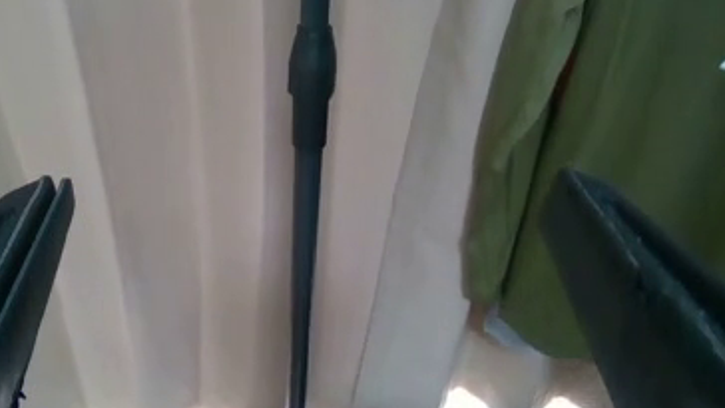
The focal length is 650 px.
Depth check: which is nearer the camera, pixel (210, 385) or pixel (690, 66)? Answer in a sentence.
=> Pixel (690, 66) sits closer.
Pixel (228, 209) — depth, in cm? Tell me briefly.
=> Looks like 76.2 cm.
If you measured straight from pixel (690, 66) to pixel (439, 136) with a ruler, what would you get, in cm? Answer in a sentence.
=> They're about 24.3 cm apart.
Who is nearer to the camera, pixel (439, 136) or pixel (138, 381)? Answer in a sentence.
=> The closer one is pixel (439, 136).
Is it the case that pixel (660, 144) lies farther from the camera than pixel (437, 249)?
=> No.
